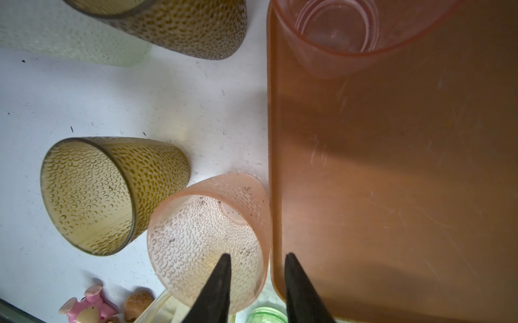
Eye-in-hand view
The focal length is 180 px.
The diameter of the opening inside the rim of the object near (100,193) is 7.0 centimeters.
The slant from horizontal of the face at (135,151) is 84°.
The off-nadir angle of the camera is 17°.
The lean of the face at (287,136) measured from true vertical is 88°.
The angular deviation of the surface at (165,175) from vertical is 4°.
